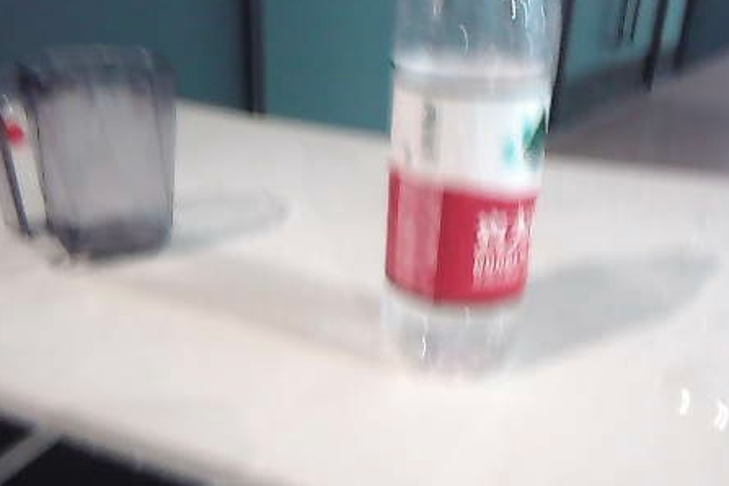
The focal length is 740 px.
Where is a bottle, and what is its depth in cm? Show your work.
Position in the image: (478, 5)
Edges: (393, 106), (547, 122)
Span in the image = √((547 - 393)² + (122 - 106)²) = 155 px
Actual span ≈ 6.1 cm
Distance from the camera = focal length · actual span / span in the image = 740 · 6.1 / 155 = 29.1 cm
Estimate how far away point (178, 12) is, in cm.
187.1
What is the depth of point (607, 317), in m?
0.39
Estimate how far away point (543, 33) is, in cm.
27.7
